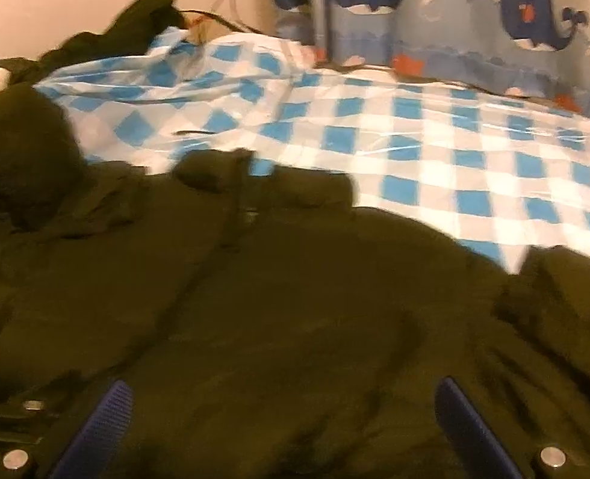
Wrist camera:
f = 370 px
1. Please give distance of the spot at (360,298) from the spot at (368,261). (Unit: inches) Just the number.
2.3
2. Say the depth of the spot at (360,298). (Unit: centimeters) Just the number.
31.6
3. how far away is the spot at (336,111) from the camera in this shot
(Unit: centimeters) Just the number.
68.0
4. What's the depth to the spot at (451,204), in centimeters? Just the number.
49.7
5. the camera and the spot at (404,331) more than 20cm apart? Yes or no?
yes
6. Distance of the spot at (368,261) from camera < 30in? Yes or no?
yes
